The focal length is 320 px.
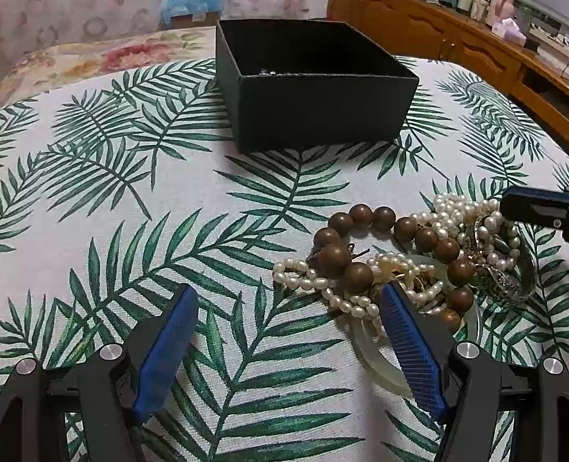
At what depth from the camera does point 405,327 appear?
9.3 cm

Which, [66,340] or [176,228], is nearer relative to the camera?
[66,340]

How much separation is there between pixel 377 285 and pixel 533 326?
0.115m

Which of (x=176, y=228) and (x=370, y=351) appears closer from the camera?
(x=370, y=351)

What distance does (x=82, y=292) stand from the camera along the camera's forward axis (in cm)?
13.4

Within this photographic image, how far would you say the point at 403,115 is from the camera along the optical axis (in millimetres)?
217

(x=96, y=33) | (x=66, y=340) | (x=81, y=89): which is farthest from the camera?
(x=96, y=33)

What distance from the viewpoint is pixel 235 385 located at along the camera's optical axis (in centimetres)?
12.0

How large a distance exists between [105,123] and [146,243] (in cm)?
13.0

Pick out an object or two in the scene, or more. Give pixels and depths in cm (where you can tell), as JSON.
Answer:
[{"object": "open black box", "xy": [322, 107], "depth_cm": 19.1}, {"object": "pale green jade bangle", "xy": [374, 359]}, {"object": "floral bedspread", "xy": [109, 55], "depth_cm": 92.5}, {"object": "brown wooden bead bracelet", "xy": [335, 257]}, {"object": "palm-leaf cloth", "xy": [109, 216], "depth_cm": 16.4}, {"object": "cluttered wooden sideboard", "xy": [420, 24], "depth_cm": 126.7}]

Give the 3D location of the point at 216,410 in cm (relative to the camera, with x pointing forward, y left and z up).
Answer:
(11.2, 2.7, -7.3)

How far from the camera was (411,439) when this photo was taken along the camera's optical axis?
10.8 centimetres

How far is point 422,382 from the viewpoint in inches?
2.95

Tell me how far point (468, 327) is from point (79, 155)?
27.0 cm

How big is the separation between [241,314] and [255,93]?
0.390 feet

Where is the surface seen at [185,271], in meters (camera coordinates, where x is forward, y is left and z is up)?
(0.150, 0.048, -0.020)

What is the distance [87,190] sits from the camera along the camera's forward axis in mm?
173

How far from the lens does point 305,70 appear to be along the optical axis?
0.286 m
